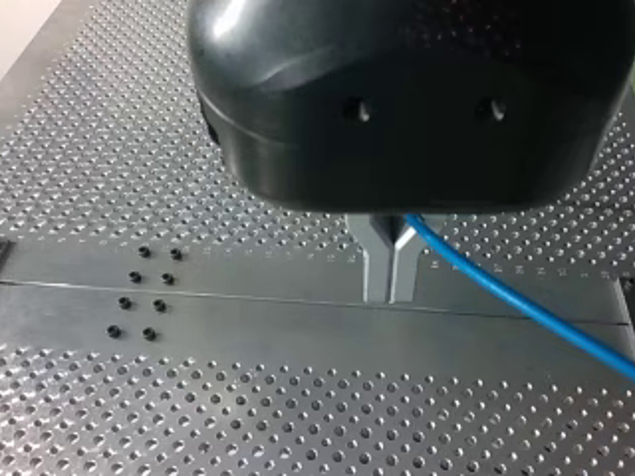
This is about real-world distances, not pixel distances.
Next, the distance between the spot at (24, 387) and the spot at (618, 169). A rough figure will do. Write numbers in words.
Sixty-two centimetres.

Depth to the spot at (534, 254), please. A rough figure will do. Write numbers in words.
Fifty-eight centimetres.

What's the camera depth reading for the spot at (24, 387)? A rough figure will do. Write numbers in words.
Forty-nine centimetres.

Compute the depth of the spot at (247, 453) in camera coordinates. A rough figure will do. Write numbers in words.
Forty-five centimetres.

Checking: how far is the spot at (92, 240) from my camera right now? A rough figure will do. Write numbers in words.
Sixty centimetres.

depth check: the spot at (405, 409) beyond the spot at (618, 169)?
No.

